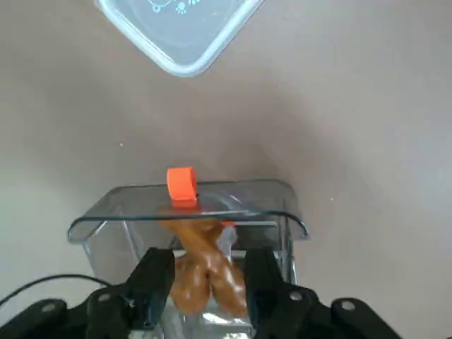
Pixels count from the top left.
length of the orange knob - 2 centimeters
